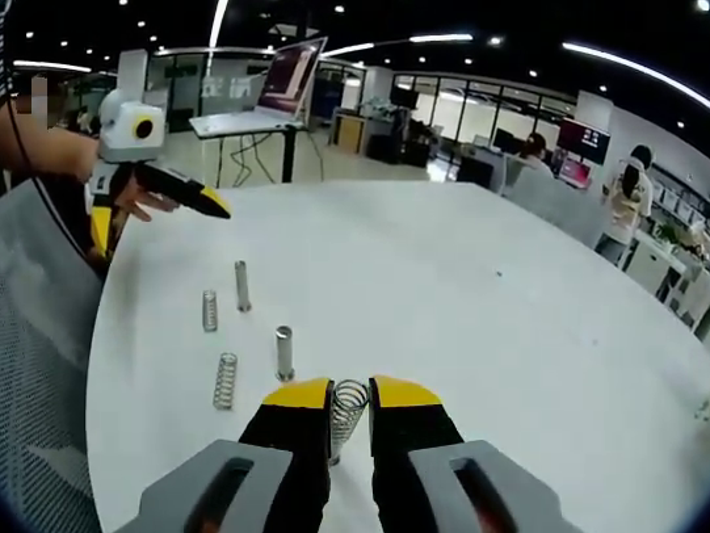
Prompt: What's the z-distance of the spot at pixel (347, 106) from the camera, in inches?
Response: The estimated depth of the spot at pixel (347, 106) from the camera is 215.1in.

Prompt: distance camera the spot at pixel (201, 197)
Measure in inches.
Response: The spot at pixel (201, 197) lies at roughly 10.8in from the camera.

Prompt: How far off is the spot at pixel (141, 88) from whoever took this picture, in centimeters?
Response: The spot at pixel (141, 88) sits 341.3cm from the camera.

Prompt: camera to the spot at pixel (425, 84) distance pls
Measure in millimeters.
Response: The depth of the spot at pixel (425, 84) is 5186mm.

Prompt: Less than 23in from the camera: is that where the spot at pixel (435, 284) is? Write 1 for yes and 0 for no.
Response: 1

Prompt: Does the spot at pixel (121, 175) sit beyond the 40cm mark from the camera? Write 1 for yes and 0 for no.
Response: 0

